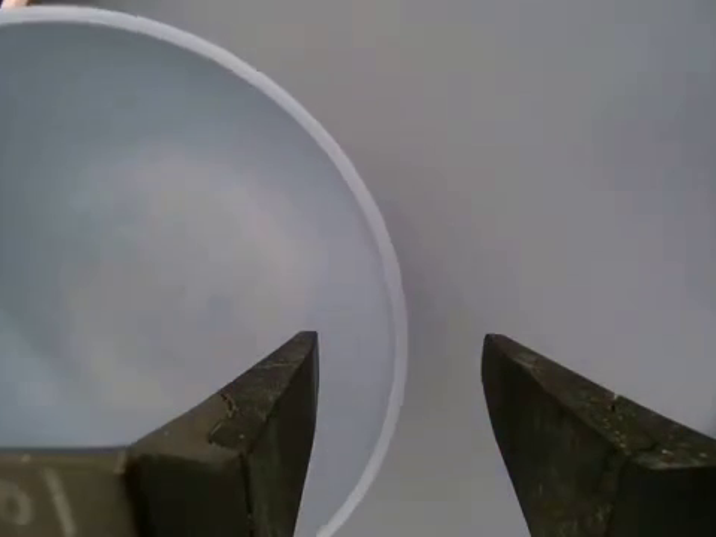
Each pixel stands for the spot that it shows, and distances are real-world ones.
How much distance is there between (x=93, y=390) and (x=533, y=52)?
0.781 ft

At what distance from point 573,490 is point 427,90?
0.185 metres

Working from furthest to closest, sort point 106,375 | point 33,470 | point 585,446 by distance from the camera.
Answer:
point 106,375
point 585,446
point 33,470

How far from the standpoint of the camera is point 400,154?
0.716ft

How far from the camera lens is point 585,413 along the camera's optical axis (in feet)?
0.222

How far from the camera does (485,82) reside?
0.217 meters

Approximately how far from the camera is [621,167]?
21.8cm

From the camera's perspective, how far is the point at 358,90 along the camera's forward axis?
217 millimetres

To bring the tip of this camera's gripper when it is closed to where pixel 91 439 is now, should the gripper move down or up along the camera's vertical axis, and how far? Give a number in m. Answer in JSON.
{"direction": "down", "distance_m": 0.048}

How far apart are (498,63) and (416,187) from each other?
0.218ft

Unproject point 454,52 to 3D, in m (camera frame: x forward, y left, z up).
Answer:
(0.216, -0.043, 0.097)

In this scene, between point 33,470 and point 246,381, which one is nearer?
point 33,470

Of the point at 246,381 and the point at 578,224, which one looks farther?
the point at 578,224

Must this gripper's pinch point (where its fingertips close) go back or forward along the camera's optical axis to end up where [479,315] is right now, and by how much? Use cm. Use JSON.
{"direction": "forward", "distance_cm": 11.2}

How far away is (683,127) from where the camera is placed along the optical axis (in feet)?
0.712

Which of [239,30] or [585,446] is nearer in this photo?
[585,446]

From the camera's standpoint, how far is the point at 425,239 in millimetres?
220

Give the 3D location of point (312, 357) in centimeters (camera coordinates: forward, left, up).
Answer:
(9.4, 0.9, -1.7)

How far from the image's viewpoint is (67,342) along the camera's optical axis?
191 millimetres

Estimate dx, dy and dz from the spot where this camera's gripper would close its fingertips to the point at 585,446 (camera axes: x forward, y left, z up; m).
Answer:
(-0.043, -0.022, -0.006)

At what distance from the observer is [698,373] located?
222mm

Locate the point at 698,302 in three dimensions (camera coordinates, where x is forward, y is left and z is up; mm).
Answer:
(221, -157, -15)

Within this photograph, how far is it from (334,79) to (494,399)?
0.168m

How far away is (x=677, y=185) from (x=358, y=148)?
14.6cm

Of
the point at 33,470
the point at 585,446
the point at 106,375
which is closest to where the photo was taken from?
the point at 33,470

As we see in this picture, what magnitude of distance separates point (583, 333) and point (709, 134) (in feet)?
0.347

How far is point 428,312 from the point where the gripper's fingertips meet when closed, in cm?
11.5
